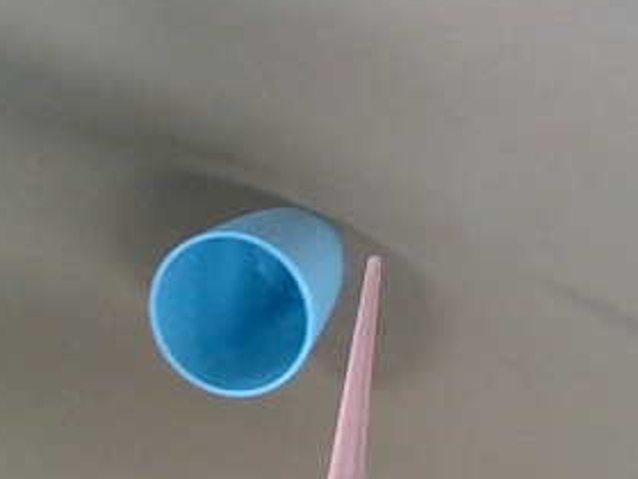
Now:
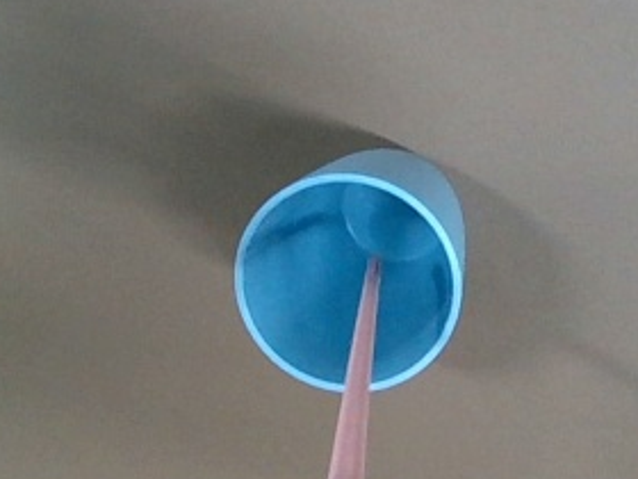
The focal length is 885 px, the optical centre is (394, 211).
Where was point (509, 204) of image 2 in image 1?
[381, 246]
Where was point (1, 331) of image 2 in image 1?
out of view
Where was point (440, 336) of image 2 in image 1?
[297, 349]
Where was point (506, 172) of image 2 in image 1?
[378, 220]
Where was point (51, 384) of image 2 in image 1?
[30, 405]
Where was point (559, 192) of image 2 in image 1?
[420, 235]
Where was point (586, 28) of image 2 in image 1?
[430, 106]
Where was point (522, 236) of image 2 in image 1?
[394, 271]
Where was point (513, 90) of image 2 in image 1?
[378, 156]
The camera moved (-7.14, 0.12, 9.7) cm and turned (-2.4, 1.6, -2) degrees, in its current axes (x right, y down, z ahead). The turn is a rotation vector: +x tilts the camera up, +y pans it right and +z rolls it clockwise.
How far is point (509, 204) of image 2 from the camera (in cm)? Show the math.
Same point in image 1: (381, 246)
Lens distortion: small
Without the rotation = (381, 246) rotated by (2.4, -1.6, 2) degrees = (356, 208)
Shift in x = 356 - 509 = -153 px
Pixels from centre = 356 - 394 = -38 px
Depth = (focal length × move right - pixels from centre × move ahead) / shift = (885 × (-7.14) - (-38) × 9.7) / (-153) = (-6318.9 - (-368.6)) / (-153) = -5950.3 / (-153) = 38.9 cm
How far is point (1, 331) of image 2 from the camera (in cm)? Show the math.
Same point in image 1: out of view, so can't triangulate
Depth ≈ 45.1 cm
